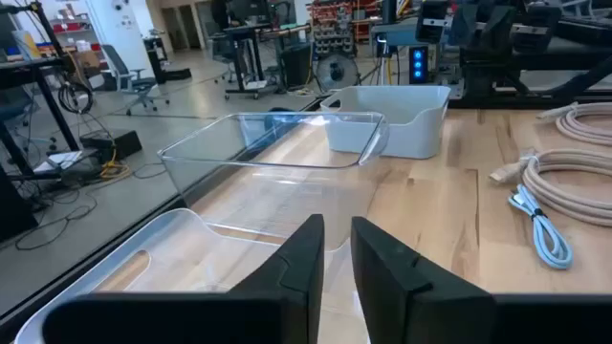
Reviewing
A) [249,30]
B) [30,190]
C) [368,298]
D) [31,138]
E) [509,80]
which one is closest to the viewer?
[368,298]

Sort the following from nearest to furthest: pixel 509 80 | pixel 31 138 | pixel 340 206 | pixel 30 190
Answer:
pixel 340 206, pixel 509 80, pixel 30 190, pixel 31 138

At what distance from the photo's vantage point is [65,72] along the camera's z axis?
2580mm

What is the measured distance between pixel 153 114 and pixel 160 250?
3473 millimetres

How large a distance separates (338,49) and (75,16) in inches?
126.03

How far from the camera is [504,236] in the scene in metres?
0.264

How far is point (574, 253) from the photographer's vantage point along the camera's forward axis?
0.244 metres

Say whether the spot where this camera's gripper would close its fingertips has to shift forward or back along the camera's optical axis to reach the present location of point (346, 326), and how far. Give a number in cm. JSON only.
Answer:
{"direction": "forward", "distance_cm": 11.3}

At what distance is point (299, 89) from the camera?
3327mm

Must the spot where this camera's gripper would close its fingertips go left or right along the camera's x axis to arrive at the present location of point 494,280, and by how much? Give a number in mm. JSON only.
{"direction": "right", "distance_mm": 129}

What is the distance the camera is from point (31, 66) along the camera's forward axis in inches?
90.56

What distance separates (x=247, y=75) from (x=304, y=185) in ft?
12.120

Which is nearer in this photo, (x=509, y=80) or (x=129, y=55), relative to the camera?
(x=509, y=80)

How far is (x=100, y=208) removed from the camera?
1.976m

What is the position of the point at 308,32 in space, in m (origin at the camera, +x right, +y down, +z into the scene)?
(-0.004, -1.724, 3.741)

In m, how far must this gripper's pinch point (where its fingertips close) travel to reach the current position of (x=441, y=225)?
0.214

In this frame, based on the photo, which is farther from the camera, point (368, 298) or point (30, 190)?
point (30, 190)

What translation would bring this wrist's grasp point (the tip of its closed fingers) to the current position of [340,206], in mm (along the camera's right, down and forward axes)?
(24, 15, 221)

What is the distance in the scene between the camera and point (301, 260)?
0.072 meters

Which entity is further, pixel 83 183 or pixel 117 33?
pixel 117 33

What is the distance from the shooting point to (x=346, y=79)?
3428 millimetres

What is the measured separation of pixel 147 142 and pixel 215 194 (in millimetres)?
2711

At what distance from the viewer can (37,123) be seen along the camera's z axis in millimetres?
2948

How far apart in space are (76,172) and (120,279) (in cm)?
266.8

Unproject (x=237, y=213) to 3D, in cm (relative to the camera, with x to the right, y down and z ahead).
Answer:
(-8.2, 4.4, 35.7)

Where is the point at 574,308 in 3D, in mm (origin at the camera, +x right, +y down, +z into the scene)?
(30, 15, 35)

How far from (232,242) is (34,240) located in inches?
85.91
